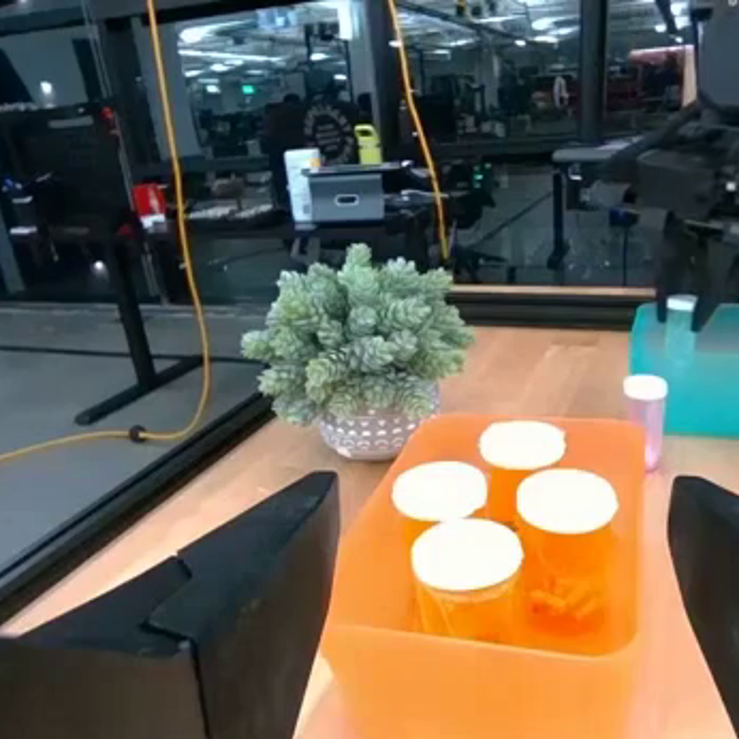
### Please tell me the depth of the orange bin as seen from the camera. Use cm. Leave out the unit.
25.0

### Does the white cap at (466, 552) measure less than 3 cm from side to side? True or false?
False.

